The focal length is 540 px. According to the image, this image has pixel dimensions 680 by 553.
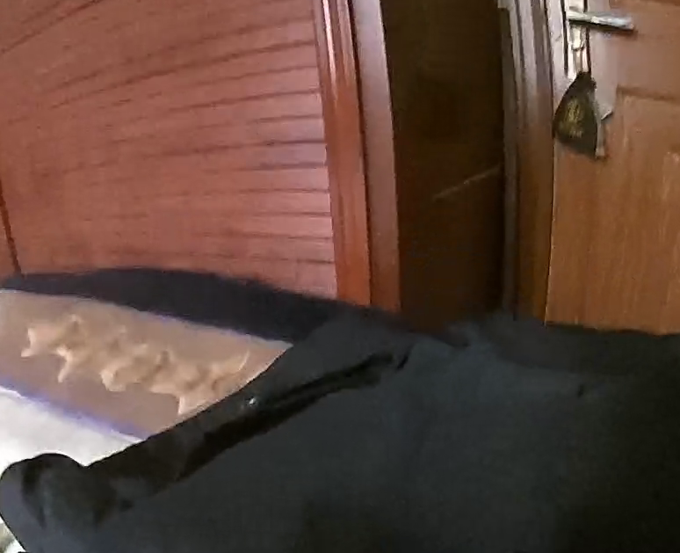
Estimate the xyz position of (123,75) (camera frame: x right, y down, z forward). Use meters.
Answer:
(-0.252, -0.262, 0.602)

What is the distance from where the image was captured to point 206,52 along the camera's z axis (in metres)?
0.537

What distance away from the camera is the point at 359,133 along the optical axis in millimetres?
475

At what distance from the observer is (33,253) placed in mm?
826

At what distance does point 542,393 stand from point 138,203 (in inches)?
22.92

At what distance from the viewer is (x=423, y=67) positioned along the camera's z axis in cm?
52.7

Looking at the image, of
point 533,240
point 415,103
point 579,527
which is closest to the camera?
point 579,527

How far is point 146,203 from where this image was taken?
0.648 meters

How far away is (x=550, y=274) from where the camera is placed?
96.7 cm

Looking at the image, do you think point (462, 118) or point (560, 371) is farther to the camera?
point (462, 118)

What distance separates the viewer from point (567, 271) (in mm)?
949

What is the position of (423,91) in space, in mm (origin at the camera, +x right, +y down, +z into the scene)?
(89, -193, 534)

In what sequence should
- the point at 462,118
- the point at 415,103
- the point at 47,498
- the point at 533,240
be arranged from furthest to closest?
the point at 533,240, the point at 462,118, the point at 415,103, the point at 47,498

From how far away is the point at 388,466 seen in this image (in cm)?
18.2

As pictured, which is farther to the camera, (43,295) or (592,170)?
(592,170)

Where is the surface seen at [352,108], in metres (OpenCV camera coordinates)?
(0.014, -0.152, 0.471)

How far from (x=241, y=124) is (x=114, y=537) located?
1.489 ft

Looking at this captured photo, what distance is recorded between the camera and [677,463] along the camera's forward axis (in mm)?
153

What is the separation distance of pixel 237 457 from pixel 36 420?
0.841ft

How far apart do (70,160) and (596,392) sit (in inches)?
28.70

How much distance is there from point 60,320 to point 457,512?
0.484 m

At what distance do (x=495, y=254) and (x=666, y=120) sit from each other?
405 mm

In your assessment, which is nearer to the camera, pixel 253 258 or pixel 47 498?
pixel 47 498
